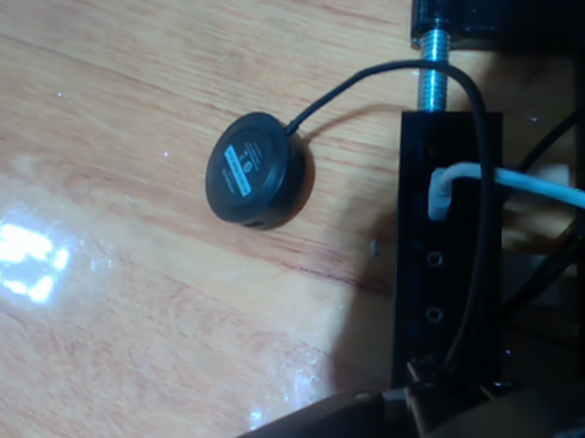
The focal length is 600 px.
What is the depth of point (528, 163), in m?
0.298
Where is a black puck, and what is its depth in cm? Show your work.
Position in the image: (257, 160)
Edges: (244, 224), (271, 116)
Span in the image = √((271 - 244)² + (224 - 116)²) = 111 px
True span ≈ 5.7 cm
Distance = focal length · true span / span in the image = 600 · 5.7 / 111 = 30.8 cm
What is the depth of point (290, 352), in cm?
32.0
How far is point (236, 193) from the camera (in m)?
0.310
